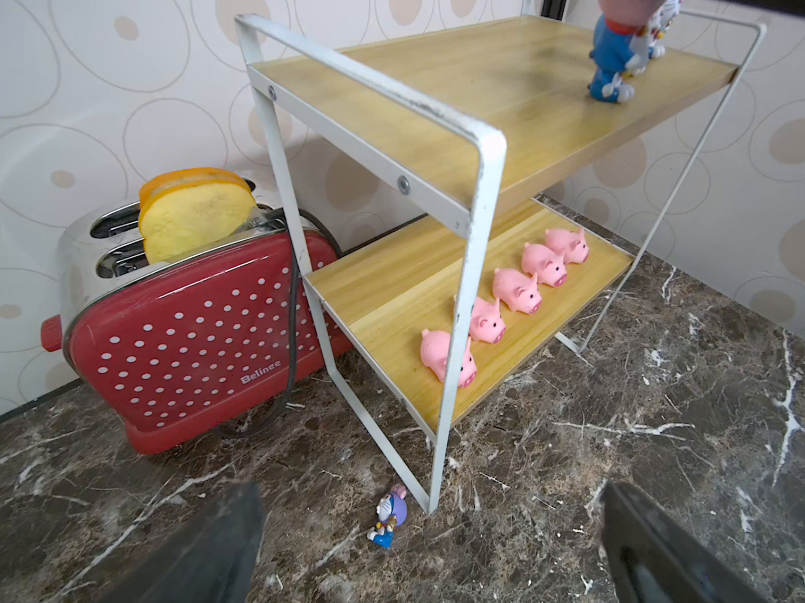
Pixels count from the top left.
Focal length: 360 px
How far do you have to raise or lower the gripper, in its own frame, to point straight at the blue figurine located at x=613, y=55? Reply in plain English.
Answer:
Roughly 10.7 centimeters up.
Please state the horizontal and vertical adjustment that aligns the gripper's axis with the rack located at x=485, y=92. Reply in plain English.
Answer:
The alignment correction needed for the rack located at x=485, y=92 in the gripper's frame is 3.2 centimeters to the right and 9.4 centimeters up.
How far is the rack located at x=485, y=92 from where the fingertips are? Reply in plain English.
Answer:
approx 19.9 centimeters
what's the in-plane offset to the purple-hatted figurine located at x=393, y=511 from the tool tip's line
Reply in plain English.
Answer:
It needs 3.5 centimeters to the left and 23.6 centimeters down.
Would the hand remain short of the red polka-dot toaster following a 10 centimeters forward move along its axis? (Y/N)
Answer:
Y
